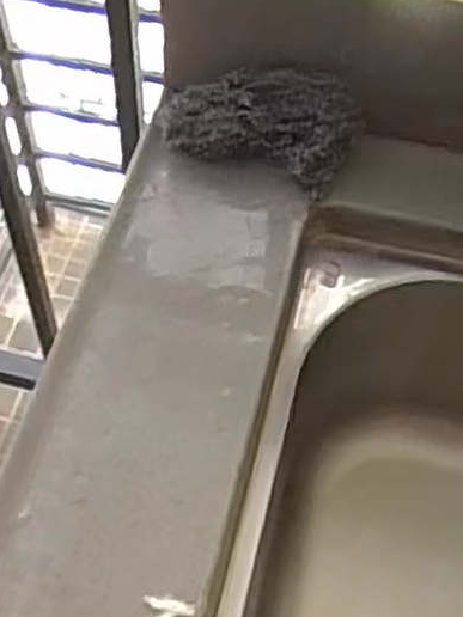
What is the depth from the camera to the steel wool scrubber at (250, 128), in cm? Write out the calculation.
Edge pixels: (170, 94), (348, 154)
Real size across the line of sight ≈ 11.6 cm
Size in pixels = √((348 - 170)² + (154 - 94)²) = 188 px
Focal length ≈ 910 px
Distance = focal length · real size / size in pixels = 910 · 11.6 / 188 = 56.1 cm
